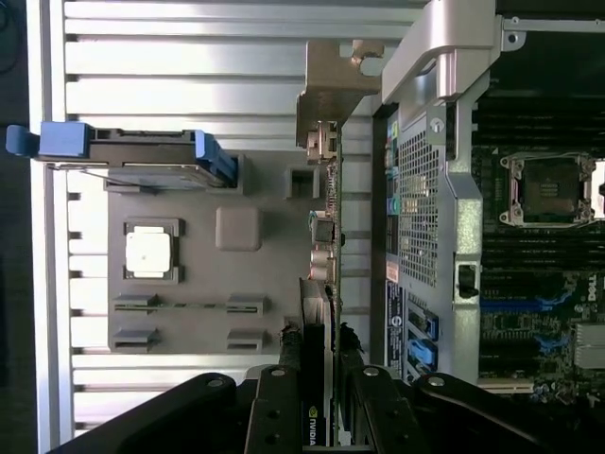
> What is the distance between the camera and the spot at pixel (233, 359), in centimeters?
around 38.3 cm
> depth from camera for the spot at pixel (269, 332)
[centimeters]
around 37.7 cm
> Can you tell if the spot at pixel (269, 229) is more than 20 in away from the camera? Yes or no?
no
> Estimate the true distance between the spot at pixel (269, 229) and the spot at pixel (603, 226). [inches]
around 13.3 in
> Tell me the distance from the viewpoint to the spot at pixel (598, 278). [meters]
around 0.377 m
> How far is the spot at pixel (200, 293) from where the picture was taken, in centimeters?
around 37.6 cm
